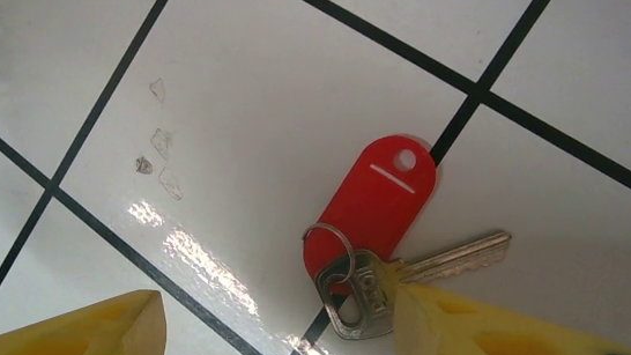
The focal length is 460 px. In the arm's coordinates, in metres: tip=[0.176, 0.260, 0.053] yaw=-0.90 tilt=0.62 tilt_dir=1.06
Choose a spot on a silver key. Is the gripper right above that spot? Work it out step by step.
Silver key: pixel (415, 272)
Spot straight below the gripper: (313, 277)
Gap right in the picture ~ 0.028 m
Gap up in the picture ~ 0.002 m
Picture right, in the arm's axes = (cos(yaw), sin(yaw)) = (cos(-0.90), sin(-0.90)) = (0.622, -0.783)
Picture up, in the arm's axes = (-sin(yaw), cos(yaw)) = (0.783, 0.622)
Move = gap right * picture right + gap up * picture up = 0.028 * (0.622, -0.783) + 0.002 * (0.783, 0.622) = (0.019, -0.021) m
Goal = tip + move = (0.176, 0.260) + (0.019, -0.021) = (0.195, 0.239) m
Distance to move = sqrt(0.019**2 + (-0.021)**2) = 0.028 m
Lined up (within 0.02 m)? 0.028 >= 0.02, so no
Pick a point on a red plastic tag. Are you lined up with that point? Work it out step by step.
Red plastic tag: pixel (375, 199)
Spot straight below the gripper: (313, 277)
Gap right in the picture ~ 0.018 m
Gap up in the picture ~ 0.023 m
Picture right, in the arm's axes = (cos(yaw), sin(yaw)) = (cos(-0.90), sin(-0.90)) = (0.622, -0.783)
Picture up, in the arm's axes = (-sin(yaw), cos(yaw)) = (0.783, 0.622)
Move = gap right * picture right + gap up * picture up = 0.018 * (0.622, -0.783) + 0.023 * (0.783, 0.622) = (0.029, 0.000) m
Goal = tip + move = (0.176, 0.260) + (0.029, 0.000) = (0.205, 0.260) m
Distance to move = sqrt(0.029**2 + 0.000**2) = 0.029 m
Lined up (within 0.02 m)? 0.029 >= 0.02, so no
